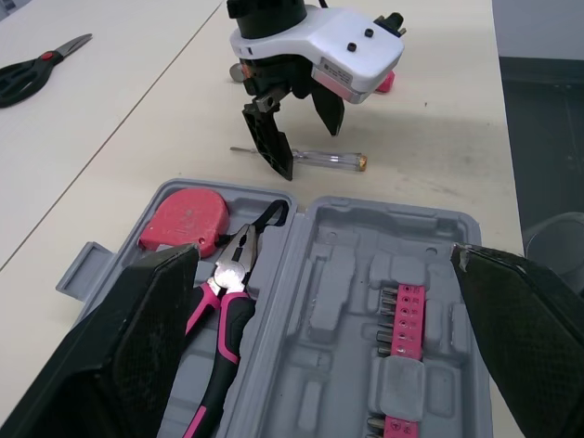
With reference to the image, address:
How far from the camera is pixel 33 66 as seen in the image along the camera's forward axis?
50.1 centimetres

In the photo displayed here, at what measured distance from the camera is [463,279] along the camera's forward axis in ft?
0.312

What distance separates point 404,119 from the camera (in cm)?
34.9

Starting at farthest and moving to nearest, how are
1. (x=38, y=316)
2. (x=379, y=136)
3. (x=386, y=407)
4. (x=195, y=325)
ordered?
1. (x=379, y=136)
2. (x=38, y=316)
3. (x=195, y=325)
4. (x=386, y=407)

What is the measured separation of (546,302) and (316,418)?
0.164 meters

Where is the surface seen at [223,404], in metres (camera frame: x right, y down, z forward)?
(-0.038, 0.103, 0.203)

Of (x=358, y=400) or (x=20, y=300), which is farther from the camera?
(x=20, y=300)

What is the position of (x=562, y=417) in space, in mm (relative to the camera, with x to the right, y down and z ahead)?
(46, 34, 61)

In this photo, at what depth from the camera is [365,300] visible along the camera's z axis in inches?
9.17

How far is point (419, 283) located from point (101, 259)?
0.220 metres

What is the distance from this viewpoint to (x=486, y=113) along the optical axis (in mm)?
340

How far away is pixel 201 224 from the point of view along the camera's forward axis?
0.277m

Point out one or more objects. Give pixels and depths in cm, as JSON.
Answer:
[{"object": "tool case", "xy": [340, 274], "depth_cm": 24.2}]

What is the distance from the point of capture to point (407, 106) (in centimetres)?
36.1

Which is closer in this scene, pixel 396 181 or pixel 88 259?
pixel 88 259

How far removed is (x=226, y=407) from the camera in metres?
0.201

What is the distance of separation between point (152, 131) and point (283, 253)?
23.1 centimetres

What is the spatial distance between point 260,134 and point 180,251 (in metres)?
0.208
